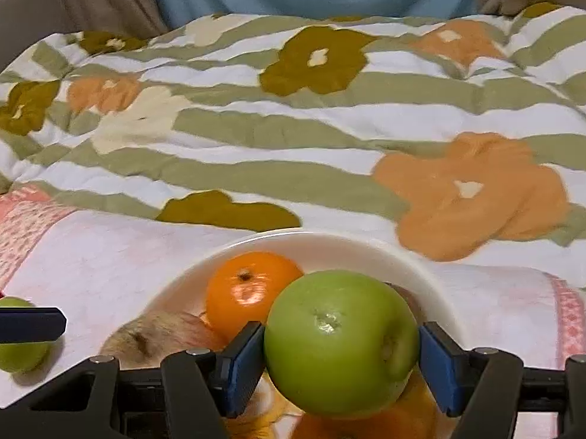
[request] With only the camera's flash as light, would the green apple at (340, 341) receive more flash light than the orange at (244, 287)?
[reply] yes
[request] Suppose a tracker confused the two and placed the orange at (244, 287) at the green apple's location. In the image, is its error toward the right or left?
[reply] right
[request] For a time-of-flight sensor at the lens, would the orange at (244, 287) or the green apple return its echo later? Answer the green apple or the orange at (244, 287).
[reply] the orange
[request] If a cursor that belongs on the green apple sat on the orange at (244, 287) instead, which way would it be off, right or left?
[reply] left
